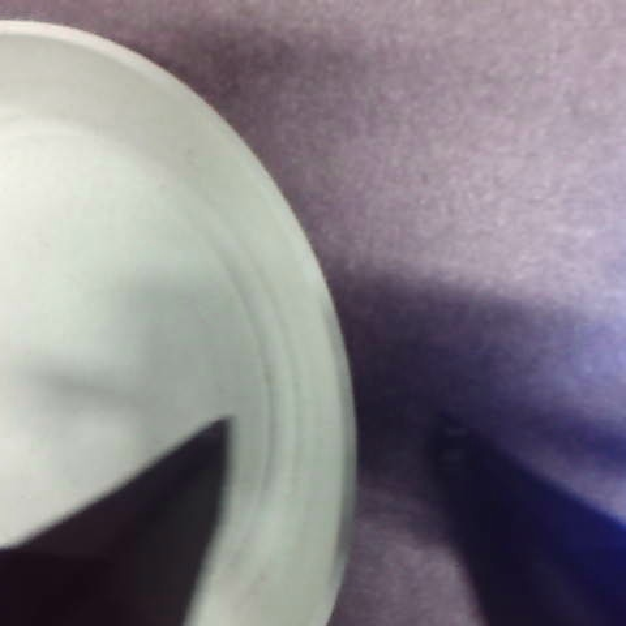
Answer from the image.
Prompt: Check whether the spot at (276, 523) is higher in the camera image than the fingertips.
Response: no

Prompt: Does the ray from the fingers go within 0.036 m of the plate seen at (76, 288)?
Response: no

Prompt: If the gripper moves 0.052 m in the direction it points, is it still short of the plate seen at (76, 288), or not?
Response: no

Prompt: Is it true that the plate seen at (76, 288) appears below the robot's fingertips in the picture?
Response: no

